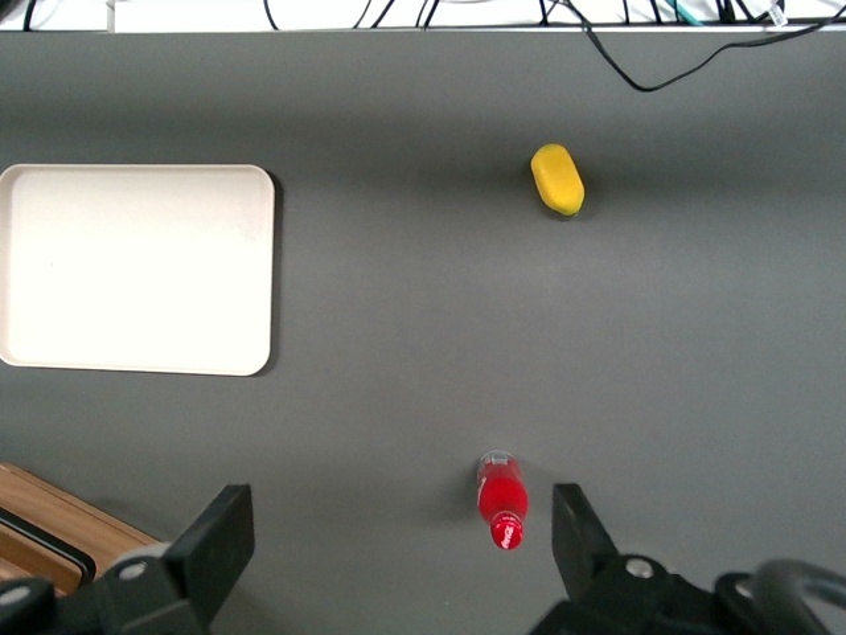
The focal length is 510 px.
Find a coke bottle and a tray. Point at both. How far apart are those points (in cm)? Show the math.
Coke bottle: pixel (502, 502), depth ≈ 49.4 cm
Tray: pixel (135, 267), depth ≈ 66.3 cm
Gap in the image plane ≈ 51.8 cm
Depth gap = 66.3 − 49.4 = 16.9 cm
Total distance = √(gap in the image plane² + depth gap²) = √(51.8² + 16.9²) = 54.5 cm
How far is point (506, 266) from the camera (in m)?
0.630
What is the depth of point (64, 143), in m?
0.669
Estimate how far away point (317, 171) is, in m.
0.646
